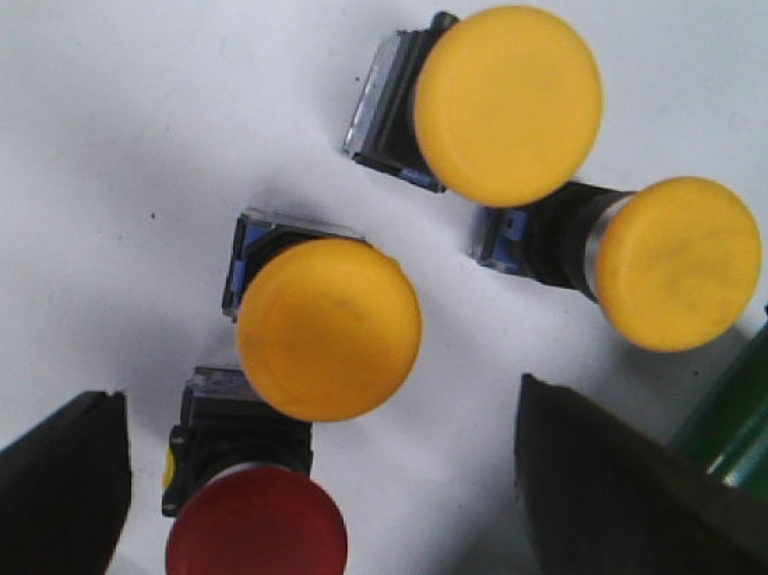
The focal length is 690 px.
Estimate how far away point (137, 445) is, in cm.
21.5
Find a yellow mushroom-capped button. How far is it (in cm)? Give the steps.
Pixel: (679, 257)
Edges: (615, 327), (740, 202)
Apparent size = sqrt((740 - 615)**2 + (327 - 202)**2) = 177 px
Physical size ~ 3.7 cm
Depth = focal length * physical size / apparent size = 690 * 3.7 / 177 = 14.4 cm
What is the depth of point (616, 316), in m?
0.150
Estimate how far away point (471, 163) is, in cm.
13.5
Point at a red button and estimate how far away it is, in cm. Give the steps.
Pixel: (257, 543)
Edges: (168, 553), (346, 553)
Apparent size = 346 - 168 = 178 px
Physical size ~ 3.8 cm
Depth = focal length * physical size / apparent size = 690 * 3.8 / 178 = 14.7 cm
